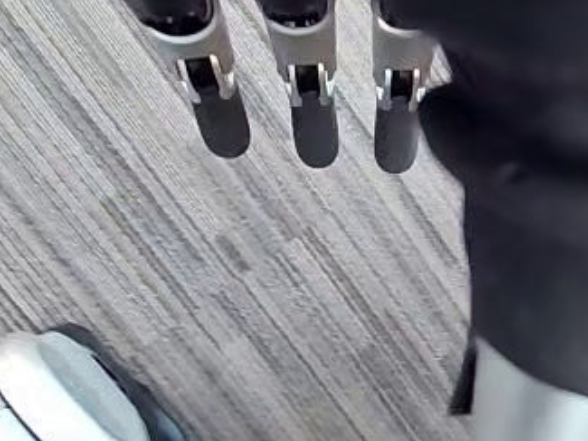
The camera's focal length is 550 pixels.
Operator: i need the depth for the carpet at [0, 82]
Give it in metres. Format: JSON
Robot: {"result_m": 0.586}
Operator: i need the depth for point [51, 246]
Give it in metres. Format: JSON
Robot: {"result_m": 0.571}
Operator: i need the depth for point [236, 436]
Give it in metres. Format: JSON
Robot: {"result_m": 0.576}
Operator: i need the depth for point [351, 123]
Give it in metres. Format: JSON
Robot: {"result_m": 0.667}
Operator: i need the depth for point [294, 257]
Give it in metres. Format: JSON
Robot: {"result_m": 0.622}
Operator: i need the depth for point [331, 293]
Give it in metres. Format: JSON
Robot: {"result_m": 0.624}
